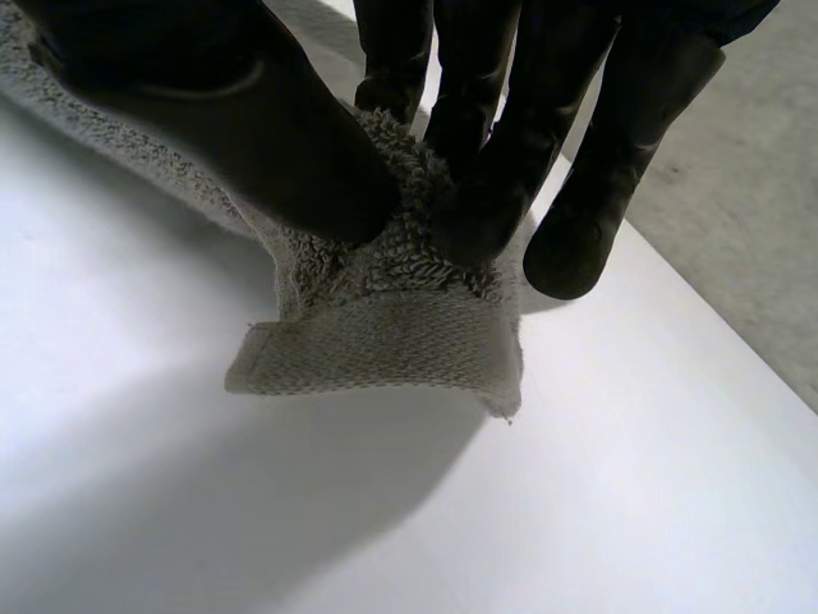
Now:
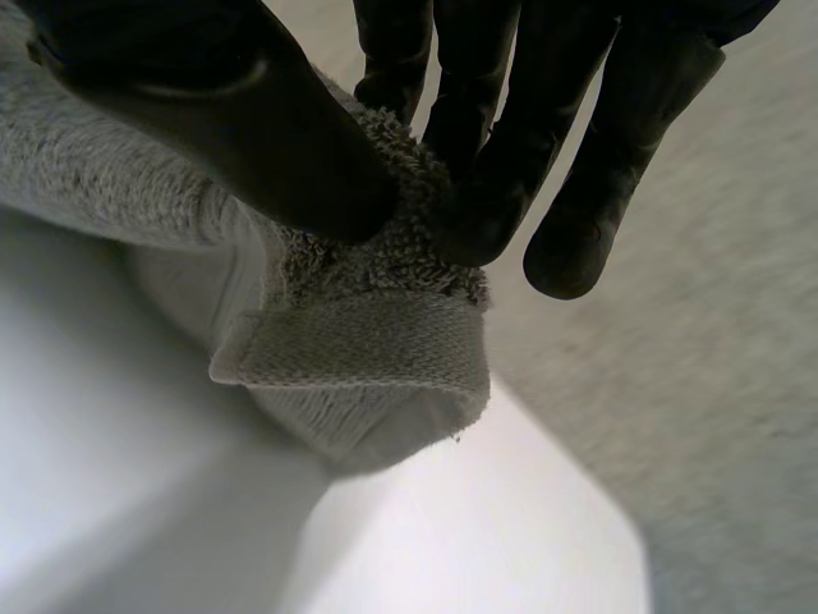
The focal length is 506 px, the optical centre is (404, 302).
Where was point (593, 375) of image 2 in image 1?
out of view
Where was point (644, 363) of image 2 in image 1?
out of view
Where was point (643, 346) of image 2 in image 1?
out of view
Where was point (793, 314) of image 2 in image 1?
out of view
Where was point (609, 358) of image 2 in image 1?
out of view
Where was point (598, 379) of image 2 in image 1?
out of view
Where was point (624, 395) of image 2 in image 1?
out of view
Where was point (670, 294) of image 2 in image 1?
out of view
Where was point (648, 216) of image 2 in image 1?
out of view
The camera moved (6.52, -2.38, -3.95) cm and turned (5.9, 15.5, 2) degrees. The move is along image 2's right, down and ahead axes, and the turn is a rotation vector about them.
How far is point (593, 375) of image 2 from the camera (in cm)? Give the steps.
In image 1: out of view, so can't triangulate
Estimated depth ≈ 66.2 cm
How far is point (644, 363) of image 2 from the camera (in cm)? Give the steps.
In image 1: out of view, so can't triangulate
Estimated depth ≈ 63.5 cm
